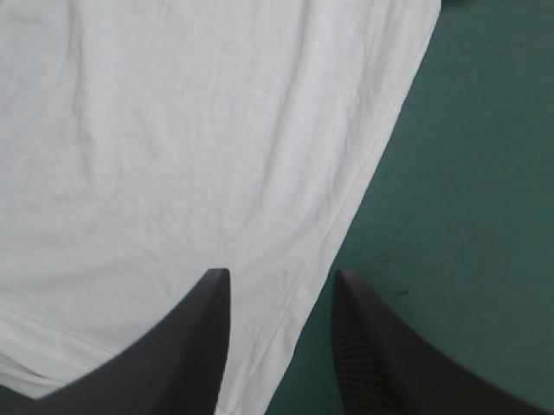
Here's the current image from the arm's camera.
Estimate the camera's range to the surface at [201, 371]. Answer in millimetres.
86 millimetres.

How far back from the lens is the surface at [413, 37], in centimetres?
30.0 centimetres.

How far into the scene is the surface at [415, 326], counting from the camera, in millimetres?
270 millimetres.

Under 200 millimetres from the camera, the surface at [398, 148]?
No.

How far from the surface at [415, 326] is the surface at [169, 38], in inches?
10.5 inches.

